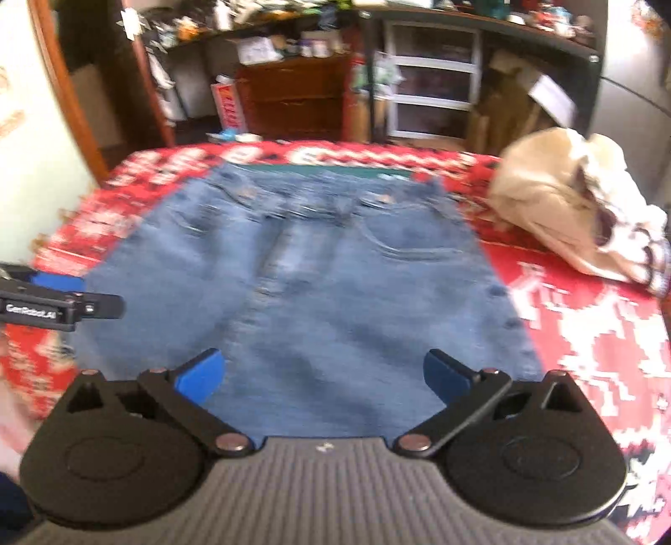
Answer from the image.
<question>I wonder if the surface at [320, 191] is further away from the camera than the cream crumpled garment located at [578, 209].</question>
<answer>Yes.</answer>
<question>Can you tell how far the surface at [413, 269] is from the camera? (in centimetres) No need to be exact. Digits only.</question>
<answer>28</answer>
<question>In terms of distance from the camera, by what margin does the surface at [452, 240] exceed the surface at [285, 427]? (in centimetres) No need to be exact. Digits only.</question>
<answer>10</answer>
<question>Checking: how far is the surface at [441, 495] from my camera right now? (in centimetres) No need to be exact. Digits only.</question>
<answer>4</answer>
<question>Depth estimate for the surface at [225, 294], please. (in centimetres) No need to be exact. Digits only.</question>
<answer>28</answer>
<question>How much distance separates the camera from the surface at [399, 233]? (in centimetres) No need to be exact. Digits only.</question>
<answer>31</answer>
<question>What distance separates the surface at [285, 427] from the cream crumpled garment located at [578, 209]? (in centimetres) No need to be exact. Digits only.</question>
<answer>33</answer>
